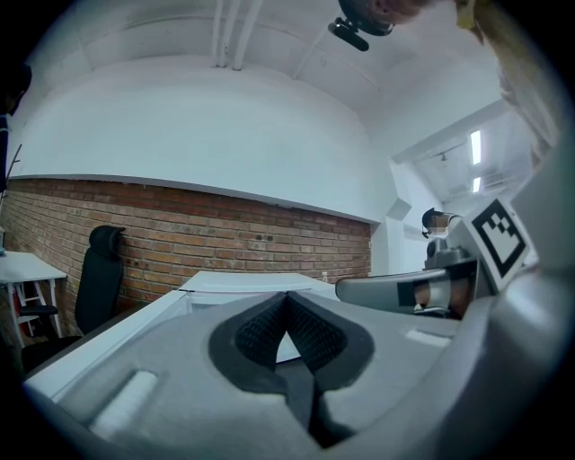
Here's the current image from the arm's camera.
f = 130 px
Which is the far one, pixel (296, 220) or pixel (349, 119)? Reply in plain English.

It's pixel (349, 119).

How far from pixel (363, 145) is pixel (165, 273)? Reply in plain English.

Approximately 2139 mm.

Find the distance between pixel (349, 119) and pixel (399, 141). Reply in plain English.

~678 mm

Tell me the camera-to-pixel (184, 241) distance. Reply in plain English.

Close to 661 mm.

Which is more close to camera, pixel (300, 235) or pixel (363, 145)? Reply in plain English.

That would be pixel (300, 235).

